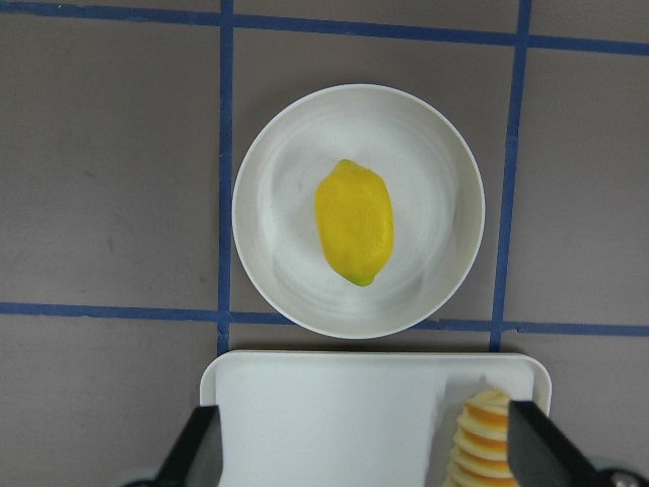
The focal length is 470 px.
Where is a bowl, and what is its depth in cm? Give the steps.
Location: (379, 127)
Edges: (358, 84), (358, 338)
Size in pixels = 338 - 84 = 254 px
Real size ≈ 20.2 cm
Distance = focal length × real size / size in pixels = 470 × 20.2 / 254 = 37.4 cm
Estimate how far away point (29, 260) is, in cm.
38.9
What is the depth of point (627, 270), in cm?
41.1
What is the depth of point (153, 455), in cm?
42.0
